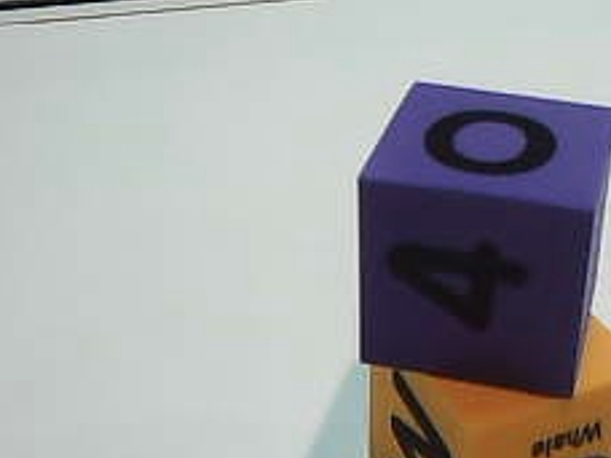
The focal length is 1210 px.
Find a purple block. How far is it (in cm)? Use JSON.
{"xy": [483, 186], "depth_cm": 25.8}
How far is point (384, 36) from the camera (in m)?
0.579
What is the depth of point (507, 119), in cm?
28.5
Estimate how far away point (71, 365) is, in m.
0.360
